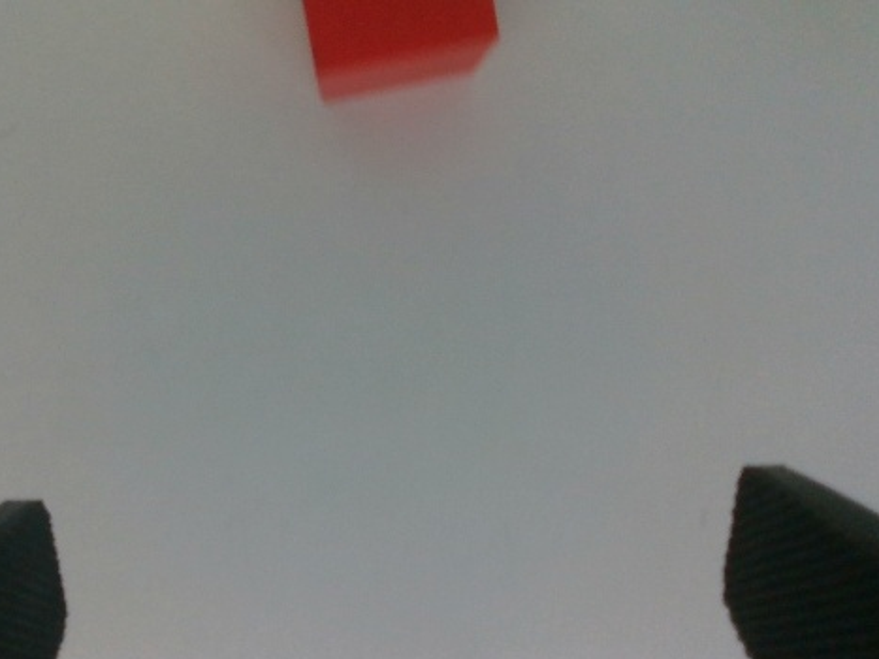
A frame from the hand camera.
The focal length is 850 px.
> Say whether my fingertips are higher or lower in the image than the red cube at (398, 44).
lower
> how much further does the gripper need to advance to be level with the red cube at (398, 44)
0.139 metres
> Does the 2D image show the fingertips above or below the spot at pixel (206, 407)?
below
